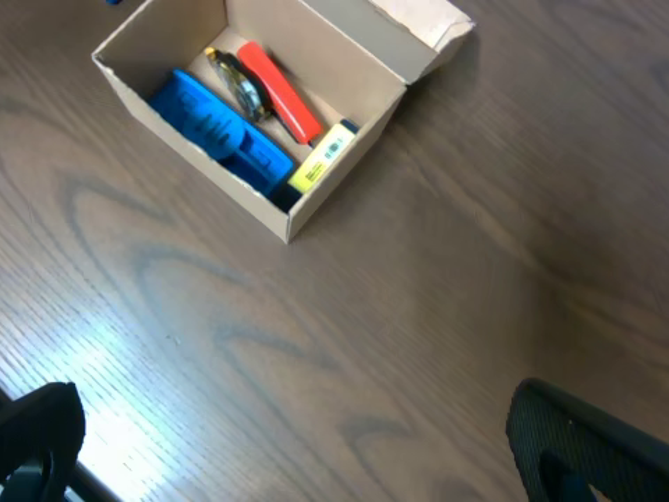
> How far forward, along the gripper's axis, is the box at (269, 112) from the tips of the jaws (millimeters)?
The box at (269, 112) is 354 millimeters ahead.
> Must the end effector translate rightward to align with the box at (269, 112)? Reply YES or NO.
NO
